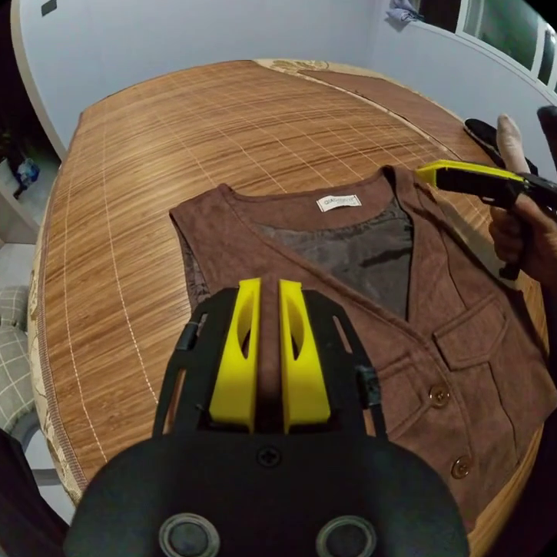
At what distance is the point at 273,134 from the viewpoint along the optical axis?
0.32 meters

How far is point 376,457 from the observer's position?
4.2 cm

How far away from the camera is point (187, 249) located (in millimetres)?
198

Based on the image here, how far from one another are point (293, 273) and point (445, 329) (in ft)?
0.54

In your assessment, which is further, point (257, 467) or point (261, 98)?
point (261, 98)

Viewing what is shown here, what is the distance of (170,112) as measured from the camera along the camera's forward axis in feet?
1.28

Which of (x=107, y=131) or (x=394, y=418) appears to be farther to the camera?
(x=107, y=131)

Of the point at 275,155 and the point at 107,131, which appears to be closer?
the point at 275,155

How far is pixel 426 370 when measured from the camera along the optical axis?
0.16m

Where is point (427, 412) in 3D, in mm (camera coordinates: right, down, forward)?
(132, 114, 140)

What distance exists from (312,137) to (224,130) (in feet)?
0.50

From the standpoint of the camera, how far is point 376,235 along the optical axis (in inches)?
8.82

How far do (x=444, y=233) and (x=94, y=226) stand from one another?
1.502 feet

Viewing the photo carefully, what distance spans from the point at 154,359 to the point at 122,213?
19.0cm

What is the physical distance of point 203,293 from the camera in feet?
0.58

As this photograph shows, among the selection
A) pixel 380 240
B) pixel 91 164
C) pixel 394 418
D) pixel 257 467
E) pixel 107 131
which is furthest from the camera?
pixel 107 131

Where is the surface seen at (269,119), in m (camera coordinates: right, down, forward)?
(-0.015, -0.311, 0.358)

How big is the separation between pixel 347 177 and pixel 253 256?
19.1 cm

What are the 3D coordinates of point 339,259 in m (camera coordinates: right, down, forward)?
(0.059, -0.019, 0.203)

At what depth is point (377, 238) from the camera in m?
0.22

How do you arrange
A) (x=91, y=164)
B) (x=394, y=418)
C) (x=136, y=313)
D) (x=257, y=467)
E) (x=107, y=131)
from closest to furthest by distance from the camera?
(x=257, y=467)
(x=394, y=418)
(x=136, y=313)
(x=91, y=164)
(x=107, y=131)

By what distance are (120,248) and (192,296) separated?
11.2cm

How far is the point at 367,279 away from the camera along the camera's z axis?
0.20 metres
